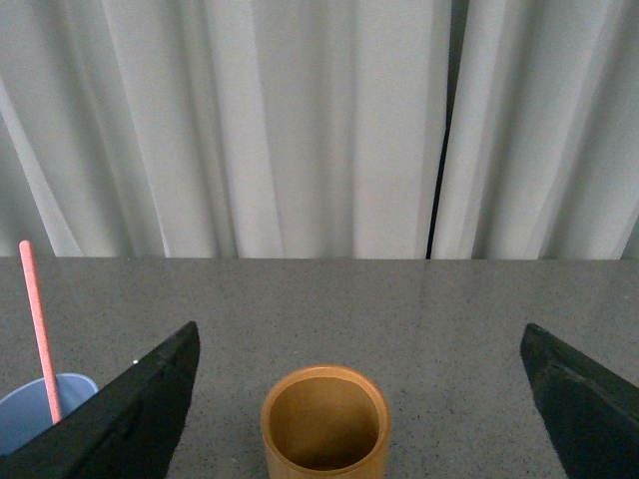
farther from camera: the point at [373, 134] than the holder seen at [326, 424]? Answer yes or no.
yes
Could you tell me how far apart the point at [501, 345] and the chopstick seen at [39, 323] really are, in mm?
roughly 470 mm
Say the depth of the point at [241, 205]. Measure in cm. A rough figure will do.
roughly 62 cm
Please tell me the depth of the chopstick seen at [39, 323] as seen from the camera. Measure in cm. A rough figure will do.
roughly 30 cm
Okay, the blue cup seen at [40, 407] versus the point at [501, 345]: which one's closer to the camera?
the blue cup seen at [40, 407]
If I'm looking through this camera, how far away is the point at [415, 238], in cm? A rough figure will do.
roughly 63 cm
